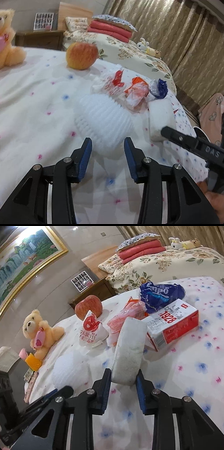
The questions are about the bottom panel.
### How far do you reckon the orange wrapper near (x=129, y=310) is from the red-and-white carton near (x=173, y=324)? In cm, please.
Estimated: 9.0 cm.

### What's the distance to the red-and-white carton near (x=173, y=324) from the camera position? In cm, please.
The depth is 12.1 cm.

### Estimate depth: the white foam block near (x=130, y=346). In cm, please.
I'd say 11.3 cm.

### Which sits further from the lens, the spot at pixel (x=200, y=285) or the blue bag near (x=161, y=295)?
The farther one is the spot at pixel (x=200, y=285).

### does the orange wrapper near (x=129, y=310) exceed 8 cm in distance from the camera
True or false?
true

